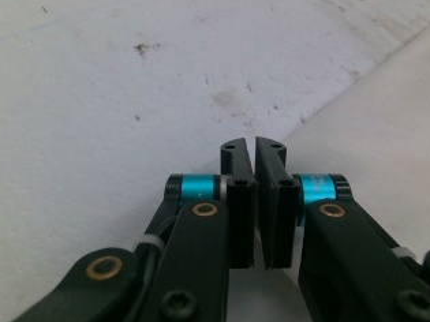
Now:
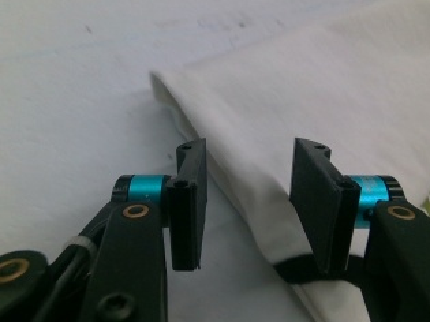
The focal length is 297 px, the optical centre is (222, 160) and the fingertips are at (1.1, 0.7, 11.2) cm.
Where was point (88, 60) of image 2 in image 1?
[47, 39]
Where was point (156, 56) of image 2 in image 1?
[115, 24]
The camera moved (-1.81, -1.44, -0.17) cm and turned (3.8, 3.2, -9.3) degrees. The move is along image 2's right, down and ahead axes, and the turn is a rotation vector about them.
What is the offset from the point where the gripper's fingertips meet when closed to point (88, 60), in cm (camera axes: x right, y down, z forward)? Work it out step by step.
In image 1: (47, 39)
Lens distortion: small
Corrected for the turn = (47, 39) rotated by (-3.8, -3.2, 9.3) degrees = (50, 30)
Shift in x = 50 - 88 = -38 px
Pixels from centre = 50 - 222 = -172 px
Depth = (focal length × move right - pixels from centre × move ahead) / shift = (297 × (-1.81) - (-172) × (-0.17)) / (-38) = (-537.57 - 29.24) / (-38) = -566.81 / (-38) = 14.9 cm
Right of the camera = (x - centre x) × depth / focal length = (88 - 222) × 14.9 / 297 = -6.7 cm
Down from the camera = (y - centre y) × depth / focal length = (60 - 160) × 14.9 / 297 = -5.0 cm
Offset = (right, down, depth) - fingertips = (-6.7, -5.0, 14.9) - (1.1, 0.7, 11.2) = (-7.8, -5.7, 3.7) cm
If I closed now, would that point be between the fingertips? no
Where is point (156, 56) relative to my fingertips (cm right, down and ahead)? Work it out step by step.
In image 1: (115, 24)
Lens distortion: small
Corrected for the turn = (115, 24) rotated by (-3.8, -3.2, 9.3) degrees = (121, 28)
Shift in x = 121 - 156 = -35 px
Pixels from centre = 121 - 222 = -101 px
Depth = (focal length × move right - pixels from centre × move ahead) / shift = (297 × (-1.81) - (-101) × (-0.17)) / (-35) = (-537.57 - 17.17) / (-35) = -554.74 / (-35) = 15.8 cm
Right of the camera = (x - centre x) × depth / focal length = (156 - 222) × 15.8 / 297 = -3.5 cm
Down from the camera = (y - centre y) × depth / focal length = (56 - 160) × 15.8 / 297 = -5.5 cm
Offset = (right, down, depth) - fingertips = (-3.5, -5.5, 15.8) - (1.1, 0.7, 11.2) = (-4.6, -6.2, 4.6) cm
If I closed now, would that point be between the fingertips? no
